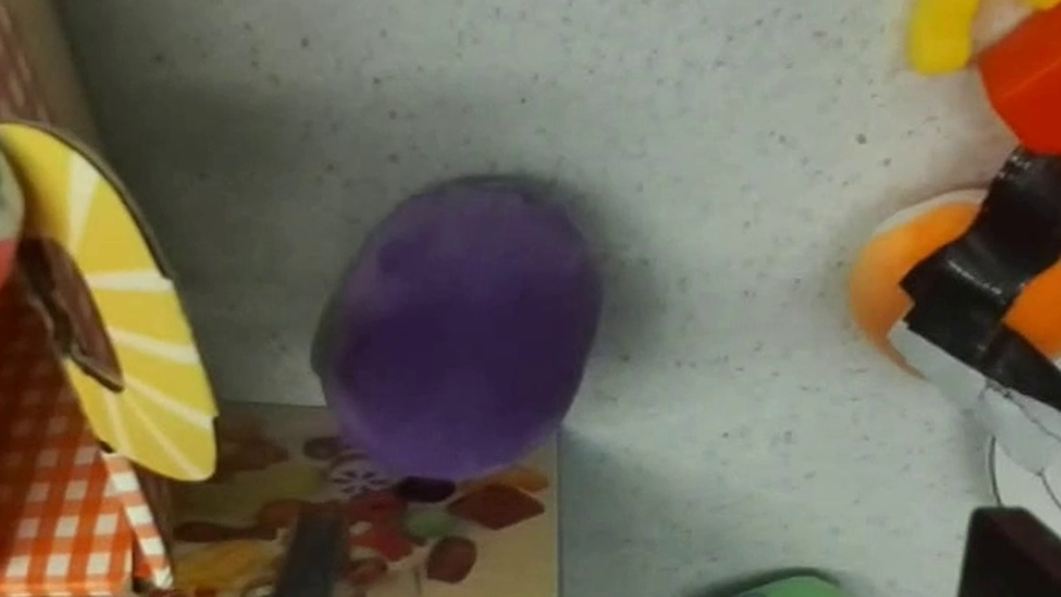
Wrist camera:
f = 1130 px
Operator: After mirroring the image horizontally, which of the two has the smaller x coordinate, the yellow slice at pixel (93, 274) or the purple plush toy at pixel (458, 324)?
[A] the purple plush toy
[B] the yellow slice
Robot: [A] the purple plush toy
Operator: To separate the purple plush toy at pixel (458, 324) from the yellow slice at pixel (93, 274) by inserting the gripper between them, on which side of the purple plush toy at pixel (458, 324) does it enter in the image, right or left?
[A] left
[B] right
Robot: [A] left
